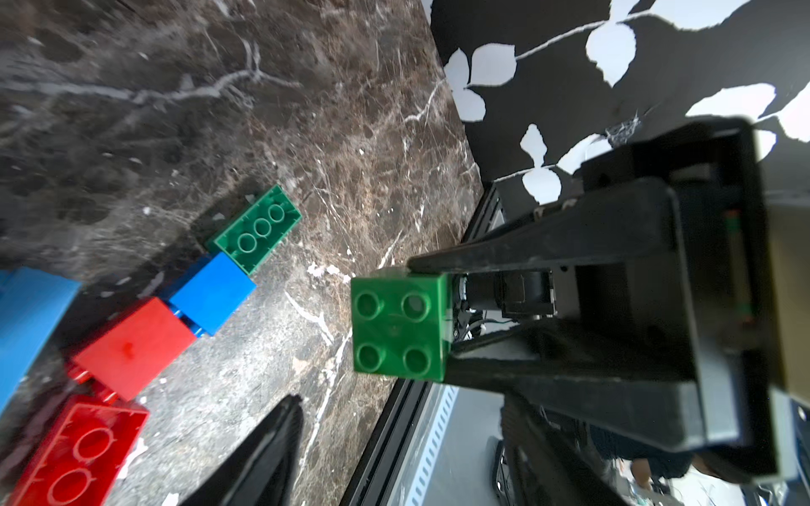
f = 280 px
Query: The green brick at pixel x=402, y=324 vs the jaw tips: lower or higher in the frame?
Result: Higher.
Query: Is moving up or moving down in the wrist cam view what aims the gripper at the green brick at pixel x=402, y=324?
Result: Up.
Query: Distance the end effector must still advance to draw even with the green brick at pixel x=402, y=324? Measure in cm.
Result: About 0.9 centimetres.
